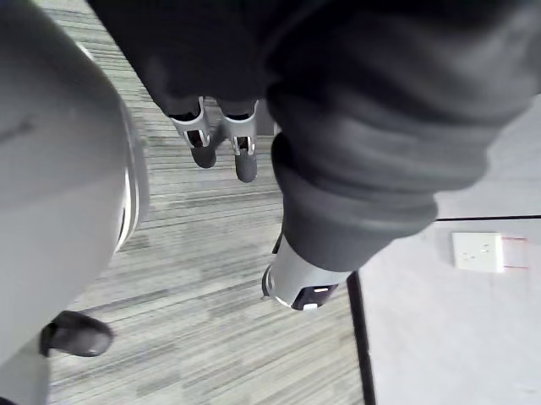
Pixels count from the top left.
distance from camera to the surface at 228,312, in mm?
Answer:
Around 640 millimeters.
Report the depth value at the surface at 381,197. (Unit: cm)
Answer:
Around 6.4 centimeters.
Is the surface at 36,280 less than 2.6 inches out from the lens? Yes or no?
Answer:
No.
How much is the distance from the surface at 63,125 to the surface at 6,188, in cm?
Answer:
Around 2.8 centimeters.
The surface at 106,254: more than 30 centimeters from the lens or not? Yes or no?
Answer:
No.
